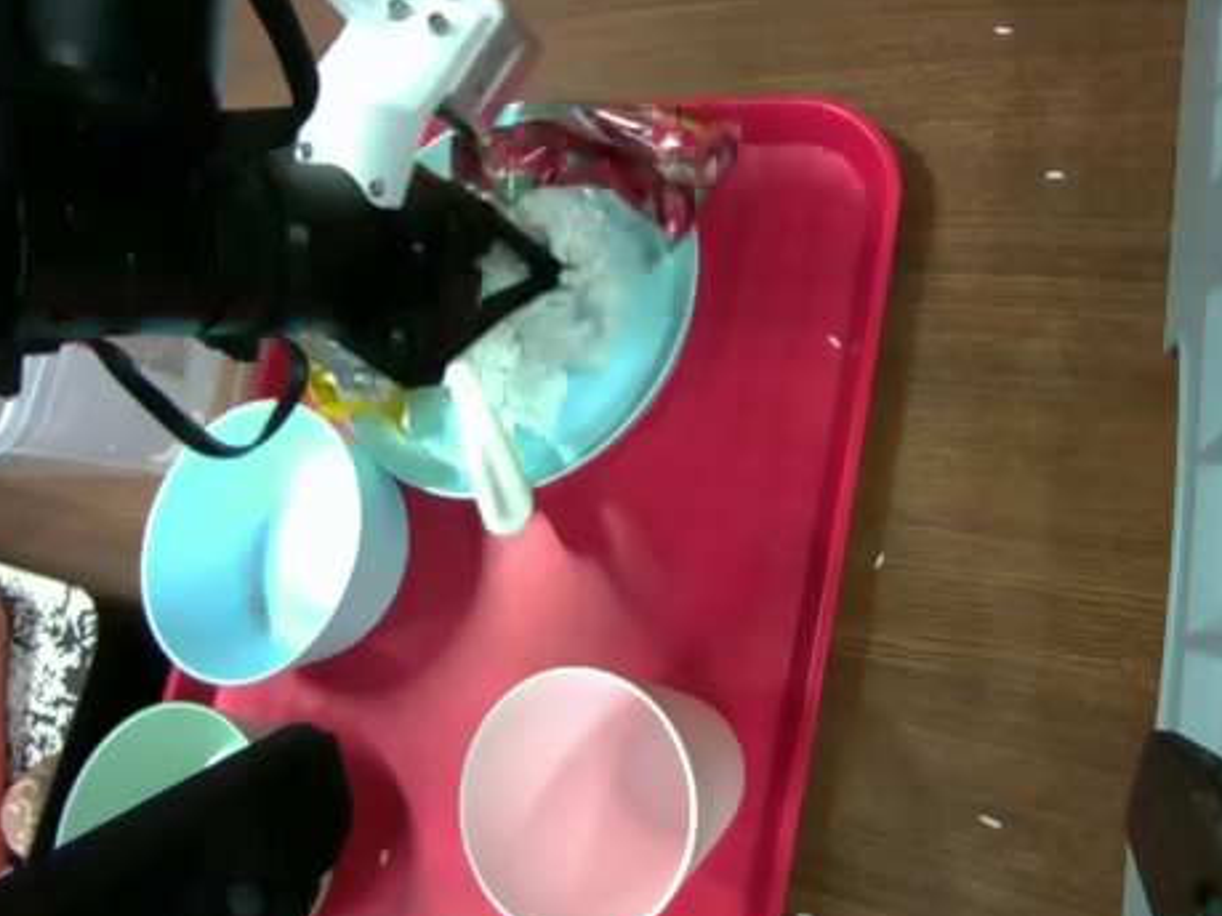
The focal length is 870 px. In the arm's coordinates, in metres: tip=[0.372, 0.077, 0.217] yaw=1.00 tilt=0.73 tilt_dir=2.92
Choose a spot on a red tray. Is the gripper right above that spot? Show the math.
Red tray: pixel (664, 579)
Where the gripper would land: (915, 702)
Gap right in the image ≈ -0.096 m
Gap up in the image ≈ 0.045 m
Image right, in the arm's axes = (cos(yaw), sin(yaw)) = (cos(1.00), sin(1.00)) = (0.540, 0.841)
Image up, in the arm's axes = (-sin(yaw), cos(yaw)) = (-0.841, 0.540)
Move = gap right × image right + gap up × image up = -0.096 × (0.540, 0.841) + 0.045 × (-0.841, 0.540) = (-0.090, -0.056) m
New position = tip + move = (0.372, 0.077) + (-0.090, -0.056) = (0.282, 0.021) m
Distance to move = √((-0.090)² + (-0.056)²) = 0.106 m
Lined up (within 0.02 m)? 0.106 ≥ 0.02, so no
